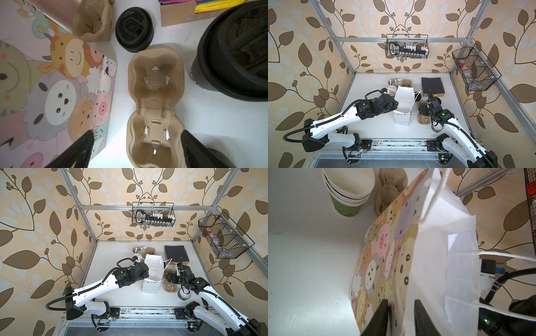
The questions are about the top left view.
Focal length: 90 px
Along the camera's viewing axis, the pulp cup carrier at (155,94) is 19.0 cm out.
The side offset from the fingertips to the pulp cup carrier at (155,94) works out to 3.9 cm right.
